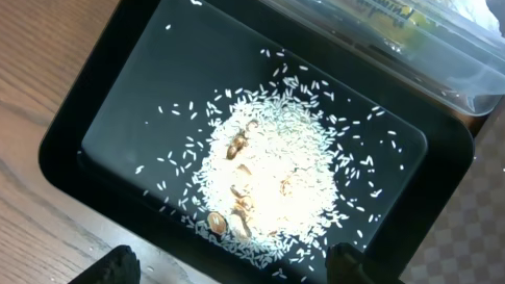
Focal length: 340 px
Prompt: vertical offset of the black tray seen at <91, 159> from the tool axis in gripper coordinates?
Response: It's 62 mm down in the gripper's frame.

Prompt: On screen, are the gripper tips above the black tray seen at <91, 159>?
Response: No.

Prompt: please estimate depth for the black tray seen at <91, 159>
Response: Close to 277 mm.

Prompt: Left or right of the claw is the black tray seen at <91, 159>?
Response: It's left for the black tray seen at <91, 159>.

